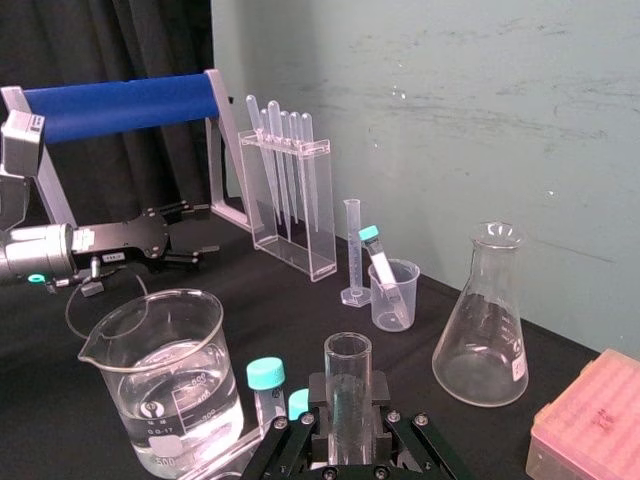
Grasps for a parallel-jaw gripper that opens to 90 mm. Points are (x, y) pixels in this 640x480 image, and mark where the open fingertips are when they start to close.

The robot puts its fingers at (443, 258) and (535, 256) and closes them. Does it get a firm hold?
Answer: Yes

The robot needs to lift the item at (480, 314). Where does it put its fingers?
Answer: [[453, 267], [533, 279]]

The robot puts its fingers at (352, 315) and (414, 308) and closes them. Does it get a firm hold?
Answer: No

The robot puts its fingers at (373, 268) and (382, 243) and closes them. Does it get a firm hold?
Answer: Yes

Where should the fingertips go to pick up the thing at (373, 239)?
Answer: [[358, 250], [421, 274]]

